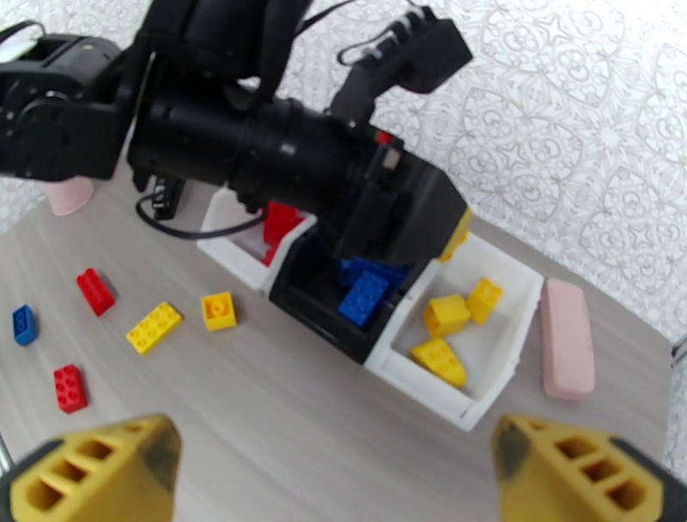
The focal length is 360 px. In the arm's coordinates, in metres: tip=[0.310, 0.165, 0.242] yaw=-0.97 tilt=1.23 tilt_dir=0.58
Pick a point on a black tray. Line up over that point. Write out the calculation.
Black tray: at (313, 319)
Spot straight below the gripper: (326, 504)
Gap right in the picture ≈ -0.016 m
Gap up in the picture ≈ 0.173 m
Picture right, in the arm's axes = (cos(yaw), sin(yaw)) = (cos(-0.97), sin(-0.97)) = (0.565, -0.825)
Picture up, in the arm's axes = (-sin(yaw), cos(yaw)) = (0.825, 0.565)
Move = gap right * picture right + gap up * picture up = -0.016 * (0.565, -0.825) + 0.173 * (0.825, 0.565) = (0.134, 0.111) m
New position = tip + move = (0.310, 0.165) + (0.134, 0.111) = (0.444, 0.276) m
Length of the move = sqrt(0.134^2 + 0.111^2) = 0.174 m
Already lined up (within 0.02 m)? 0.174 >= 0.02, so no
